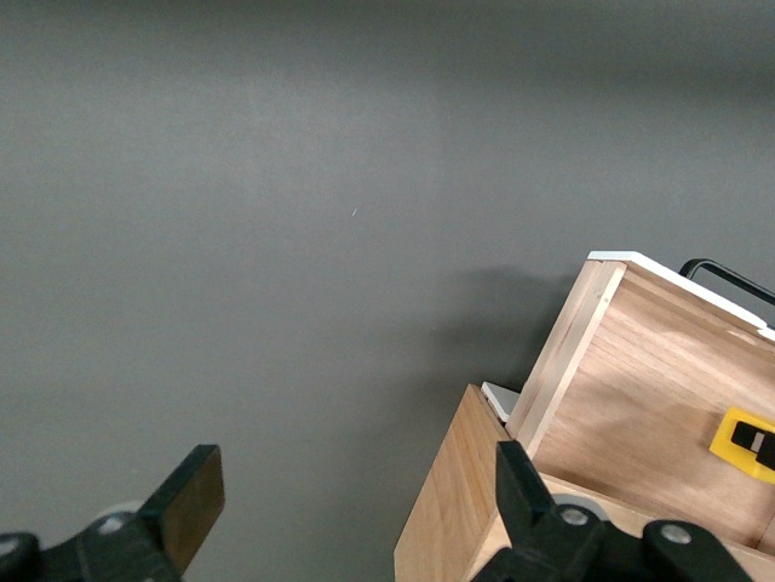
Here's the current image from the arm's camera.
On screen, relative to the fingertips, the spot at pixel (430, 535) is lower.
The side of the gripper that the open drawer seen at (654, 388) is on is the right.
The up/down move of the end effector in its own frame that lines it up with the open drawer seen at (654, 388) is 0.061 meters down.
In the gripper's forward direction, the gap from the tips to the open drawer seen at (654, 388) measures 0.315 meters.
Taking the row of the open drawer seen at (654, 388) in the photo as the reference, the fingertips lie below it.
